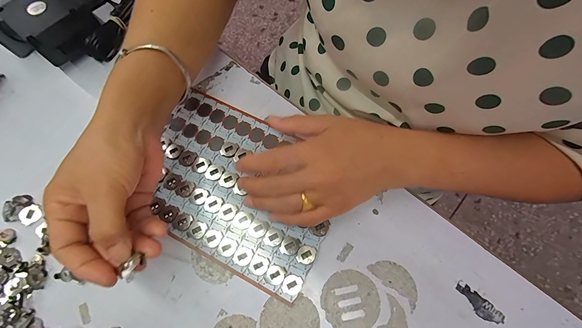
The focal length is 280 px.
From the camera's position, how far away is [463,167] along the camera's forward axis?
25.5cm

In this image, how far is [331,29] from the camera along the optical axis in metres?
0.249

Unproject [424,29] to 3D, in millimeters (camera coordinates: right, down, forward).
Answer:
(99, -100, 205)

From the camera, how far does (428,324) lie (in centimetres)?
25.0

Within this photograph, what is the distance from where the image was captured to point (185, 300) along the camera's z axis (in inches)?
10.47

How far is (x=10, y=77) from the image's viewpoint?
358 mm

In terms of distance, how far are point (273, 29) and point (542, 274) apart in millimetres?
1457

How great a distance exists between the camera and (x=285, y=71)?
409mm

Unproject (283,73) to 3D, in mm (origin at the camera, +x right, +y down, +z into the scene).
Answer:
(-11, -136, 414)

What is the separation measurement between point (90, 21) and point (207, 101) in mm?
174

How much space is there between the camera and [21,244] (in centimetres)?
29.0

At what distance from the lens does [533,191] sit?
0.852 feet

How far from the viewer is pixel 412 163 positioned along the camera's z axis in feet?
0.800

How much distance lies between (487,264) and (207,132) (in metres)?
0.319

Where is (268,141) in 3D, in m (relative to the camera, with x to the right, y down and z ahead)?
(-0.026, -0.025, 0.314)

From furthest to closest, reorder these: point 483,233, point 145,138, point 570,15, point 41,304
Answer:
point 483,233
point 41,304
point 145,138
point 570,15

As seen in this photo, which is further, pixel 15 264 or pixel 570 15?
pixel 15 264

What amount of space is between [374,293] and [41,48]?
1.479ft

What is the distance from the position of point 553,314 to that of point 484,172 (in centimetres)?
14.0

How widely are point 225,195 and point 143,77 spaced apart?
136mm

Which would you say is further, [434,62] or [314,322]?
[314,322]

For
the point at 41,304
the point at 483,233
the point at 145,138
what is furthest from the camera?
the point at 483,233

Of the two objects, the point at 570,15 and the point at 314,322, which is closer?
the point at 570,15
